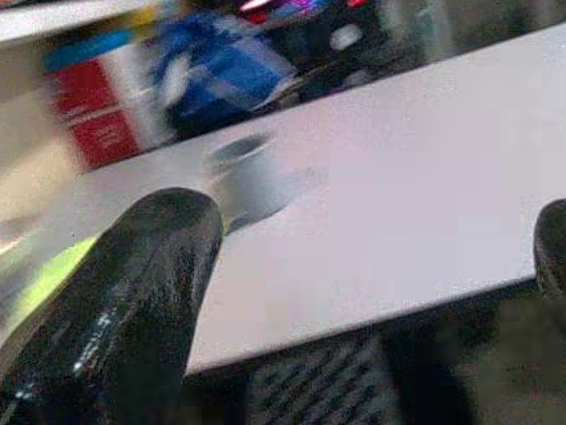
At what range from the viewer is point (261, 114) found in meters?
1.161

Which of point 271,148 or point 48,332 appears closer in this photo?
point 48,332

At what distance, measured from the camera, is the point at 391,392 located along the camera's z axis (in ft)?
3.168

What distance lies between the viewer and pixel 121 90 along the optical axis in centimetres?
110.6

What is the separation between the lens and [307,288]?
0.462 metres

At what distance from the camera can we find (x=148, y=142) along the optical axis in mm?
1146

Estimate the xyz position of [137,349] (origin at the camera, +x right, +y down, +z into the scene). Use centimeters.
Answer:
(-1.8, 1.7, 7.2)

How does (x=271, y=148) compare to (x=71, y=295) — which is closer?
(x=71, y=295)

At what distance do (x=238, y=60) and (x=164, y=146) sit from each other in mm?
242

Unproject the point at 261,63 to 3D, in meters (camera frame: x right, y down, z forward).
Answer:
(-0.046, -0.318, 1.153)

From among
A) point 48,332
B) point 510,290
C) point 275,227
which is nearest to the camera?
point 48,332

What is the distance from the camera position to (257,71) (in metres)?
1.149

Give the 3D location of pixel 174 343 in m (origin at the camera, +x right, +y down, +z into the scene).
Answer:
(-0.016, 0.019, 0.085)

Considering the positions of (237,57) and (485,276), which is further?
(237,57)

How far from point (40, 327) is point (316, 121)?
2.771 ft

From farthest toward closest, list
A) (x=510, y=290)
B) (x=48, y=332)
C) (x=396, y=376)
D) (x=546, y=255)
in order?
(x=396, y=376)
(x=510, y=290)
(x=546, y=255)
(x=48, y=332)

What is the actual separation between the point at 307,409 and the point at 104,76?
0.745 metres

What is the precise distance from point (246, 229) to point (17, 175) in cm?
56.8

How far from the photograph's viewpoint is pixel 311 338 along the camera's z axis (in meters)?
0.403

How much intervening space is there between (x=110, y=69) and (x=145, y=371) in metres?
1.108

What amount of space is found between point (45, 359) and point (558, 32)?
3.294ft

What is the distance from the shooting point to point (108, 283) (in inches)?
2.80

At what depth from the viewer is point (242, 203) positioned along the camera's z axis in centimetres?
61.0
